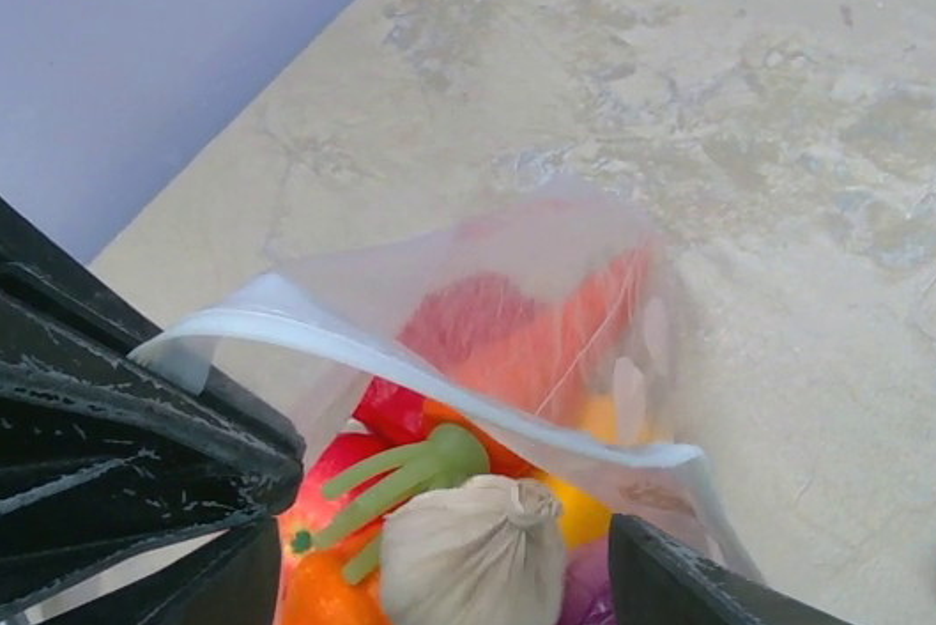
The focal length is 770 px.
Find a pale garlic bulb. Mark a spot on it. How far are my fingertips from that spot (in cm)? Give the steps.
Where the fingertips would meet: pixel (436, 530), depth ≈ 14.6 cm
Pale garlic bulb: pixel (475, 570), depth ≈ 17.4 cm
Forward = object depth - fingertip depth = 17.4 - 14.6 = 2.8 cm
Right of the fingertips ≈ 0.8 cm
Down from the fingertips ≈ 1.6 cm
Straight-line distance = sqrt(forward^2 + right^2 + down^2) = sqrt(2.8^2 + 0.8^2 + 1.6^2) = 3.3 cm
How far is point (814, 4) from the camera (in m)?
0.387
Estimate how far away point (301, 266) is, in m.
0.427
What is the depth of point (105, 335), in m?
0.108
